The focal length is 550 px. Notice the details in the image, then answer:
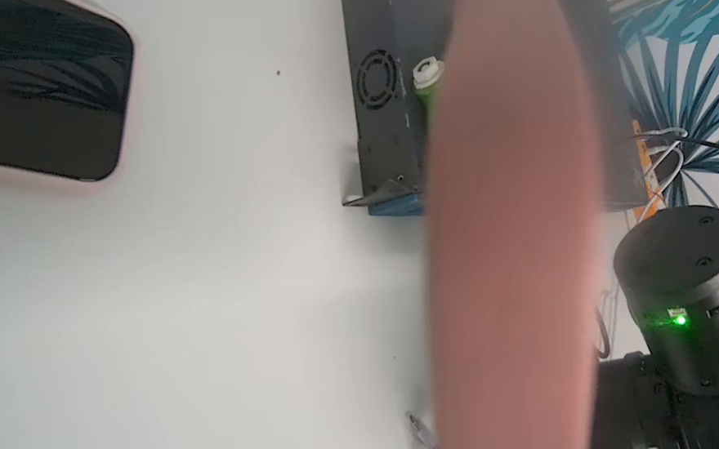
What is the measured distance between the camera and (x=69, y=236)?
254 millimetres

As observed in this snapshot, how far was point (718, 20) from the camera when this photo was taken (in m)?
0.701

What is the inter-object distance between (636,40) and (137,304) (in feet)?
2.675

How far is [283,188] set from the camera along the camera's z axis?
1.061ft

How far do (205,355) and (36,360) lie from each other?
2.47 inches

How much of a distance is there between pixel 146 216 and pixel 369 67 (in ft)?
0.531

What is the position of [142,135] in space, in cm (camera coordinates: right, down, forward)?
(-9.4, -3.9, 27.9)

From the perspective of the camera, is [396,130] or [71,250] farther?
[396,130]

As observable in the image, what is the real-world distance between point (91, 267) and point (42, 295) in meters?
0.018

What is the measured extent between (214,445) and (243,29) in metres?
0.199

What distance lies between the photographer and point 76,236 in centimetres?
25.5

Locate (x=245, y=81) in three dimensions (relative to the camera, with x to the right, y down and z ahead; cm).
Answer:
(-5.9, -7.5, 32.0)

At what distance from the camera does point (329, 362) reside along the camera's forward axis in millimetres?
325

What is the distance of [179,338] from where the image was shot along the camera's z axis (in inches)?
10.78

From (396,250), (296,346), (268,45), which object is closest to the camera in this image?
(296,346)

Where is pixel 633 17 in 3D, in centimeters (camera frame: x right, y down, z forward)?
(44.4, -31.6, 79.8)

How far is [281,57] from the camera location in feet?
1.109

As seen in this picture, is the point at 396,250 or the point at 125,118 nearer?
the point at 125,118

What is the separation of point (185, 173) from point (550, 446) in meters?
0.255

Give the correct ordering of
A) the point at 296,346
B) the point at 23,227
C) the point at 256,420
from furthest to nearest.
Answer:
the point at 296,346 > the point at 256,420 > the point at 23,227

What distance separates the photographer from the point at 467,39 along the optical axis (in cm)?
6.3

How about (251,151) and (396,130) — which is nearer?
(251,151)

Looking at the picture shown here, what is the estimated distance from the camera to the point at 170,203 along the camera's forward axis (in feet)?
0.925
